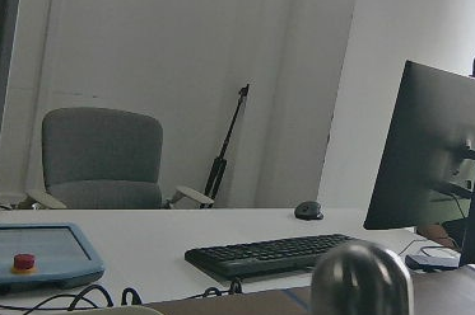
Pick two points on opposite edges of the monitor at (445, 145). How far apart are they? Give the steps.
True span ≈ 31.1 cm
Edges: (425, 223), (463, 77)
Span in pixels = √((463 - 425)² + (223 - 77)²) = 151 px
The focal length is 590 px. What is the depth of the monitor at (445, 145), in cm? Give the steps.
Depth = focal length × true span / span in pixels = 590 × 31.1 / 151 = 121.5 cm
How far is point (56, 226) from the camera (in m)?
1.091
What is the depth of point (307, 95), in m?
2.557
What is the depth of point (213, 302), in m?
0.717
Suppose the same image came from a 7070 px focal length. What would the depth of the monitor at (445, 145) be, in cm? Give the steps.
Depth = focal length × true span / span in pixels = 7070 × 31.1 / 151 = 1456.1 cm
